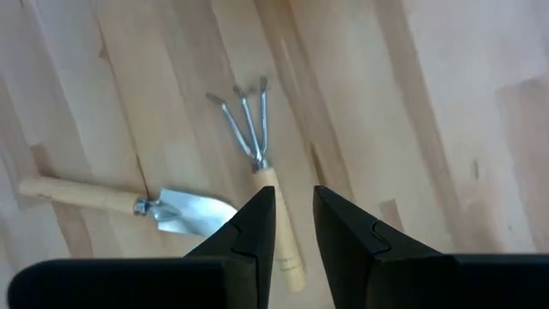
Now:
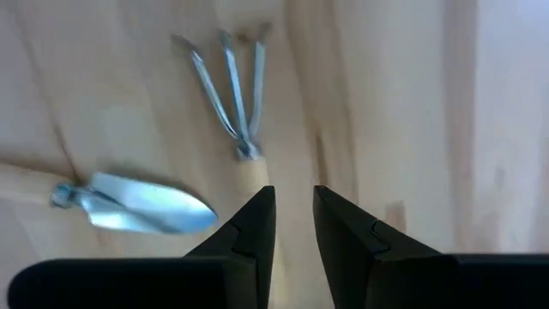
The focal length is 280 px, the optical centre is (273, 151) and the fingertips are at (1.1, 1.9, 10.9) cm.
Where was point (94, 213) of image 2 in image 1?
[160, 220]
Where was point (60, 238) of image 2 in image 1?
[137, 240]
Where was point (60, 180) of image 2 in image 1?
[139, 196]
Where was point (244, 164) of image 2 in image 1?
[258, 173]
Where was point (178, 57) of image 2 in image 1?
[212, 108]
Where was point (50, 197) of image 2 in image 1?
[133, 209]
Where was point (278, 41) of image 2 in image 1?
[276, 91]
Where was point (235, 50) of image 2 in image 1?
[247, 98]
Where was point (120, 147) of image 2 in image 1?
[177, 170]
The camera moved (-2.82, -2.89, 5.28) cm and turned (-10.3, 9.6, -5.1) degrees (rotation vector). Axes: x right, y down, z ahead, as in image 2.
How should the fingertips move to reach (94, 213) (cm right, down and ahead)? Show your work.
Match in image 1: (160, 220)
Lens distortion: small
Corrected for the turn = (160, 220) rotated by (10.3, -9.6, 5.1) degrees = (101, 159)
Disparity in y = 159 - 213 = -54 px
Pixels from centre = 159 - 151 = 8 px
Depth = (focal length × move down - pixels from centre × move ahead) / disparity = (280 × (-2.89) - 8 × 5.28) / (-54) = (-809.2 - 42.24) / (-54) = -851.44 / (-54) = 15.8 cm
Right of the camera = (x - centre x) × depth / focal length = (94 - 273) × 15.8 / 280 = -10.1 cm
Down from the camera = (y - centre y) × depth / focal length = (213 - 151) × 15.8 / 280 = 3.5 cm
From the fingertips = (right, down, depth) - fingertips = (-10.1, 3.5, 15.8) - (1.1, 1.9, 10.9) = (-11.2, 1.6, 4.9) cm
Would the fingertips close on that exact spot? no
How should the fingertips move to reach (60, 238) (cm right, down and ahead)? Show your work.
Match in image 1: (137, 240)
Lens distortion: small
Corrected for the turn = (137, 240) rotated by (10.3, -9.6, 5.1) degrees = (74, 178)
Disparity in y = 178 - 238 = -60 px
Pixels from centre = 178 - 151 = 27 px
Depth = (focal length × move down - pixels from centre × move ahead) / disparity = (280 × (-2.89) - 27 × 5.28) / (-60) = (-809.2 - 142.56) / (-60) = -951.76 / (-60) = 15.9 cm
Right of the camera = (x - centre x) × depth / focal length = (60 - 273) × 15.9 / 280 = -12.1 cm
Down from the camera = (y - centre y) × depth / focal length = (238 - 151) × 15.9 / 280 = 4.9 cm
From the fingertips = (right, down, depth) - fingertips = (-12.1, 4.9, 15.9) - (1.1, 1.9, 10.9) = (-13.2, 3.0, 5.0) cm
Would the fingertips close on that exact spot? no
